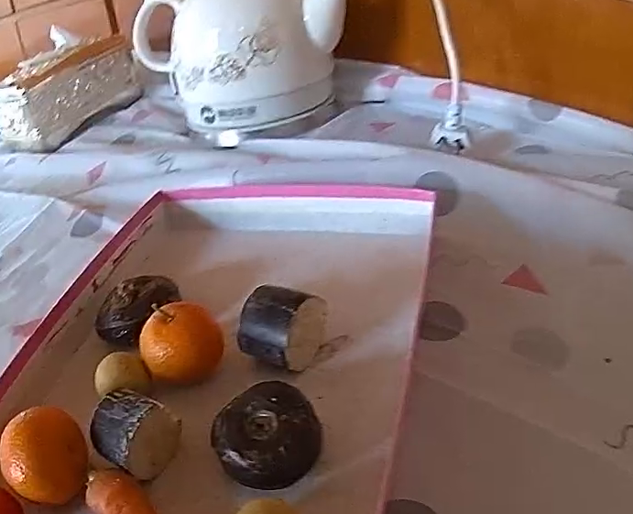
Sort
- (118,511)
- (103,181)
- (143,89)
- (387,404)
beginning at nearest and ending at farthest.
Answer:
(118,511) < (387,404) < (103,181) < (143,89)

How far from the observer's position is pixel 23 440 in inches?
7.56

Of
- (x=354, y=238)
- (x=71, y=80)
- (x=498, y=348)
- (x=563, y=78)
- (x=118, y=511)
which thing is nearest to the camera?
(x=118, y=511)

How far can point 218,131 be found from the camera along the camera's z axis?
0.515 m

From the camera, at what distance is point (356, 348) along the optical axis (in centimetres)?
26.4

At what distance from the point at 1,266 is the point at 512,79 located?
46.3cm

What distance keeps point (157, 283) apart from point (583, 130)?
14.15 inches

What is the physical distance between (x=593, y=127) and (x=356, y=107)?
0.225m

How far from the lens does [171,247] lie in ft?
1.193

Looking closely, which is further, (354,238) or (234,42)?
(234,42)

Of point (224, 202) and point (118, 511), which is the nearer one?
point (118, 511)

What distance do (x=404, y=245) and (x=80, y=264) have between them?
22.2 cm

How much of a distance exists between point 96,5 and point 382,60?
1.739 ft

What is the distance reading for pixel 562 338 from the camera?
0.264m

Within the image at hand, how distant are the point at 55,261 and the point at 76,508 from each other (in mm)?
228

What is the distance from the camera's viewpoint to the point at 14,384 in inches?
9.59

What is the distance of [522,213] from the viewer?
343mm

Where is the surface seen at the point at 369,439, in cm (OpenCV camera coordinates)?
(2.1, 7.3, 21.8)

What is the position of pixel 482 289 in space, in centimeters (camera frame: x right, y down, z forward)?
(9.0, 1.6, 29.8)

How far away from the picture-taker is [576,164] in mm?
412

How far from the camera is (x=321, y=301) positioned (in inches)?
9.95

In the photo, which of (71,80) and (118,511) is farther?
(71,80)

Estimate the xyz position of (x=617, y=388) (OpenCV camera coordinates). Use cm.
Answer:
(14.3, 5.6, 23.6)
